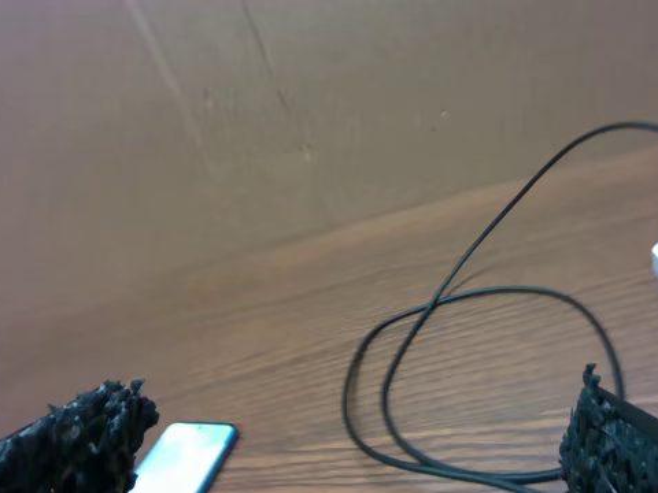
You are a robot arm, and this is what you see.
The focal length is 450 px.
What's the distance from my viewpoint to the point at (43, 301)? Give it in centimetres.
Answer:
83.9 cm
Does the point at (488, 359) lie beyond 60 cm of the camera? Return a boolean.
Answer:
false
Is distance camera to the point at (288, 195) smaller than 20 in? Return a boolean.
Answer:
false
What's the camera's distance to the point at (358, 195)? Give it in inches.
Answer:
24.8 in
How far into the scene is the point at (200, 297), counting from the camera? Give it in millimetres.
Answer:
619 mm
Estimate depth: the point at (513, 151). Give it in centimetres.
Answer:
56.2 cm
